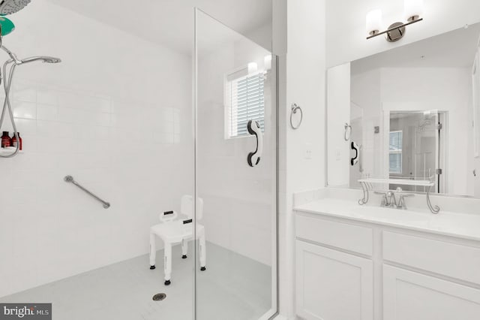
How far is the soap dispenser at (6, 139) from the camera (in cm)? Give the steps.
Edges: (5, 131), (5, 147)
Real span ~ 13.9 cm
Apparent span = 147 - 131 = 16 px
Focal length ~ 220 px
Distance from the camera = focal length * real span / apparent span = 220 * 13.9 / 16 = 191.1 cm
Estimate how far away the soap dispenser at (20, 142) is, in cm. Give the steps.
Edges: (19, 132), (19, 150)
Real span ~ 15.0 cm
Apparent span = 150 - 132 = 18 px
Distance from the camera = focal length * real span / apparent span = 220 * 15.0 / 18 = 183.3 cm
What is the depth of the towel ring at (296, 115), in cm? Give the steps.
Edges: (296, 104), (295, 129)
Real span ~ 18.8 cm
Apparent span = sqrt((296 - 295)**2 + (129 - 104)**2) = 25 px
Distance from the camera = focal length * real span / apparent span = 220 * 18.8 / 25 = 165.4 cm
